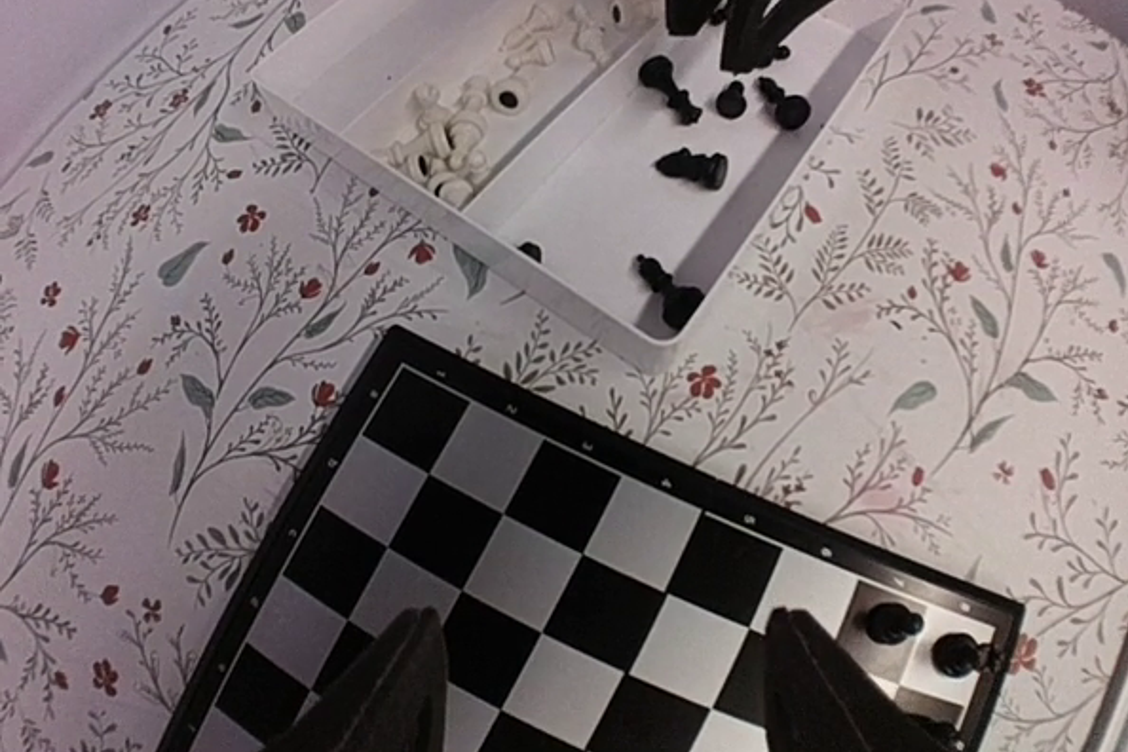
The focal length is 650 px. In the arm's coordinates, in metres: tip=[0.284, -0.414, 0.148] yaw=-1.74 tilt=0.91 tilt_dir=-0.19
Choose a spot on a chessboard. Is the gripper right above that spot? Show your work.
Chessboard: pixel (601, 580)
Going straight down, the gripper lands at: (598, 626)
Error right in the picture: about 0.001 m
Error up in the picture: about 0.016 m
Picture right, in the arm's axes = (cos(yaw), sin(yaw)) = (cos(-1.74), sin(-1.74)) = (-0.168, -0.986)
Picture up, in the arm's axes = (-sin(yaw), cos(yaw)) = (0.986, -0.168)
Move = error right * picture right + error up * picture up = 0.001 * (-0.168, -0.986) + 0.016 * (0.986, -0.168) = (0.016, -0.004) m
Goal = tip + move = (0.284, -0.414) + (0.016, -0.004) = (0.300, -0.418) m
Distance to move = sqrt(0.016^2 + (-0.004)^2) = 0.016 m
Lined up (within 0.02 m)? 0.016 < 0.02, so yes
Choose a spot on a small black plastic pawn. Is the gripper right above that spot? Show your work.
Small black plastic pawn: pixel (656, 75)
Going straight down, the gripper lands at: (598, 626)
Error right in the picture: about 0.029 m
Error up in the picture: about 0.258 m
Picture right, in the arm's axes = (cos(yaw), sin(yaw)) = (cos(-1.74), sin(-1.74)) = (-0.168, -0.986)
Picture up, in the arm's axes = (-sin(yaw), cos(yaw)) = (0.986, -0.168)
Move = error right * picture right + error up * picture up = 0.029 * (-0.168, -0.986) + 0.258 * (0.986, -0.168) = (0.250, -0.072) m
Goal = tip + move = (0.284, -0.414) + (0.250, -0.072) = (0.534, -0.486) m
Distance to move = sqrt(0.250^2 + (-0.072)^2) = 0.260 m
Lined up (within 0.02 m)? 0.260 >= 0.02, so no
